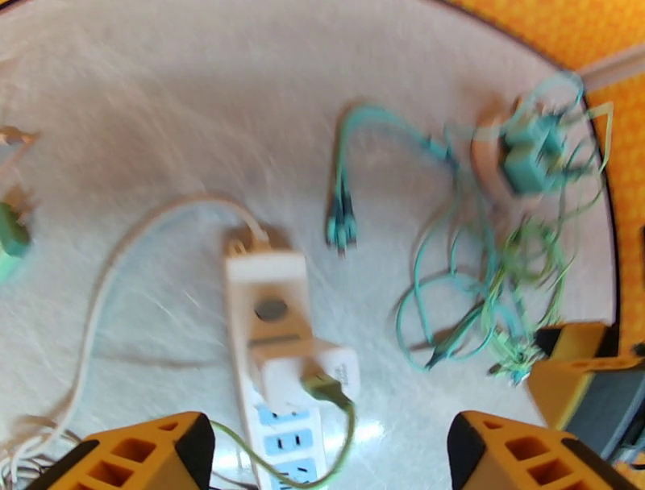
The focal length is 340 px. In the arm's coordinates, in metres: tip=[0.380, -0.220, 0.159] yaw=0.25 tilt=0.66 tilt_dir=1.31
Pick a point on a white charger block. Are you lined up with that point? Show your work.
White charger block: at (280, 364)
Going straight down, the gripper lands at: (278, 371)
Gap right in the picture ≈ 0.001 m
Gap up in the picture ≈ 0.003 m
Picture right, in the arm's axes = (cos(yaw), sin(yaw)) = (cos(0.25), sin(0.25)) = (0.969, 0.247)
Picture up, in the arm's axes = (-sin(yaw), cos(yaw)) = (-0.247, 0.969)
Move = gap right * picture right + gap up * picture up = 0.001 * (0.969, 0.247) + 0.003 * (-0.247, 0.969) = (0.000, 0.003) m
New position = tip + move = (0.380, -0.220) + (0.000, 0.003) = (0.380, -0.217) m
Length of the move = sqrt(0.000^2 + 0.003^2) = 0.003 m
Lined up (within 0.02 m)? 0.003 < 0.02, so yes
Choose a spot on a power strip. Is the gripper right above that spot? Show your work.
Power strip: at (267, 286)
Going straight down, the gripper lands at: (278, 371)
Gap right in the picture ≈ 0.005 m (measured in the arm's xy plane; from this camera angle, the point appears left of the landing spot)
Gap up in the picture ≈ 0.040 m
Picture right, in the arm's axes = (cos(yaw), sin(yaw)) = (cos(0.25), sin(0.25)) = (0.969, 0.247)
Picture up, in the arm's axes = (-sin(yaw), cos(yaw)) = (-0.247, 0.969)
Move = gap right * picture right + gap up * picture up = 0.005 * (0.969, 0.247) + 0.040 * (-0.247, 0.969) = (-0.005, 0.040) m
New position = tip + move = (0.380, -0.220) + (-0.005, 0.040) = (0.375, -0.180) m
Length of the move = sqrt((-0.005)^2 + 0.040^2) = 0.040 m
Lined up (within 0.02 m)? 0.040 >= 0.02, so no
